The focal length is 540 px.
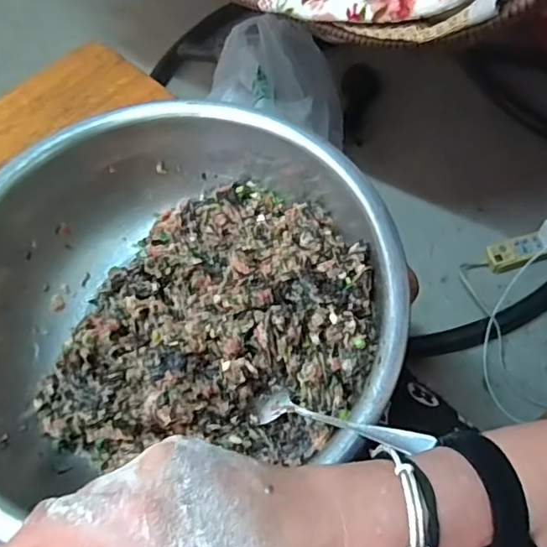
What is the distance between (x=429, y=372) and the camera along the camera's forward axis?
3.326ft

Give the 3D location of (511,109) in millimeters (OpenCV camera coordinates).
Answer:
(623, -430, 1335)

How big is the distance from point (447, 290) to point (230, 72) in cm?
69.7

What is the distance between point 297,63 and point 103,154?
0.819 m

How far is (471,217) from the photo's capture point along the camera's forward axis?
1165 millimetres

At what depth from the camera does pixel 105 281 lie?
23.29 inches

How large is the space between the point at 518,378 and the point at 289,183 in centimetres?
65.4

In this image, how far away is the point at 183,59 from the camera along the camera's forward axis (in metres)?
1.456

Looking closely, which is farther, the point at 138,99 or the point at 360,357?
the point at 138,99

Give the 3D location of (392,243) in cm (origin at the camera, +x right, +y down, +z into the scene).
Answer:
(10.2, -2.6, 45.3)

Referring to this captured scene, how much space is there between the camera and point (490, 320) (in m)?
1.003

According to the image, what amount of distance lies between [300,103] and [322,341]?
886 mm

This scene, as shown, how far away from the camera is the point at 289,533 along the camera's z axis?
221 millimetres

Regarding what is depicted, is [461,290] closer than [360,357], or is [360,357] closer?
[360,357]

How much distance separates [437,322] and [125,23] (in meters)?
1.338

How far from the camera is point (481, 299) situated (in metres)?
1.057

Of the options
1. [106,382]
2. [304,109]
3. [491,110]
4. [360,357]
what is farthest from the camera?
[491,110]

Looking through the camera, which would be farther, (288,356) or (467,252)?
(467,252)

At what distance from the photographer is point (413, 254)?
44.94 inches

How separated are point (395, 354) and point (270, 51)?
1.004 meters

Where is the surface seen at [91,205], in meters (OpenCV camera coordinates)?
(-0.185, -0.071, 0.575)

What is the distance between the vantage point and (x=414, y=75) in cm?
134.8

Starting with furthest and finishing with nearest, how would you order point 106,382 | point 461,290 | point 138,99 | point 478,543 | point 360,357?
point 461,290 > point 138,99 > point 106,382 > point 360,357 > point 478,543
